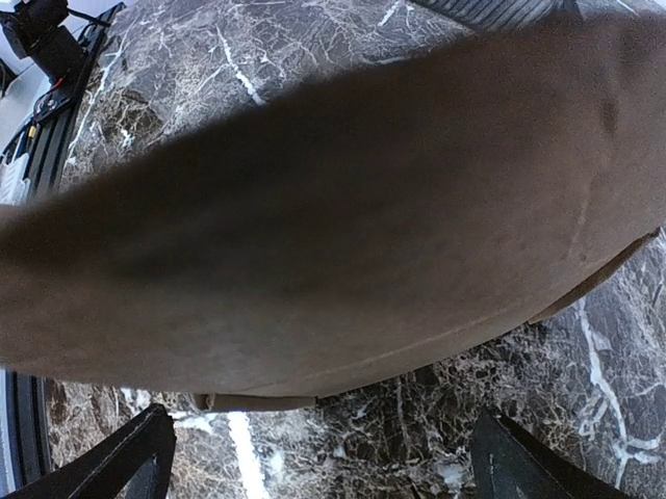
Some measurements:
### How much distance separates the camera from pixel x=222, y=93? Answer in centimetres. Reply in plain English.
The camera sees pixel x=222, y=93 at a depth of 25.9 centimetres.

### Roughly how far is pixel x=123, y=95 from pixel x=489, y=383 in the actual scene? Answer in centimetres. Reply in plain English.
Measured in 3D, the distance from pixel x=123, y=95 to pixel x=489, y=383 is 38.9 centimetres.

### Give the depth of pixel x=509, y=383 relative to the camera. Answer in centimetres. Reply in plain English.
Pixel x=509, y=383 sits 14.0 centimetres from the camera.

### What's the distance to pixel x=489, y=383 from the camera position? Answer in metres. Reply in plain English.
In this image, the depth of pixel x=489, y=383 is roughly 0.142 metres.

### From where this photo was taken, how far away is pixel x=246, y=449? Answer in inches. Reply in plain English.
The z-distance from the camera to pixel x=246, y=449 is 6.0 inches.

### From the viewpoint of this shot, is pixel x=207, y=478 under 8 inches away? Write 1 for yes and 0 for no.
1

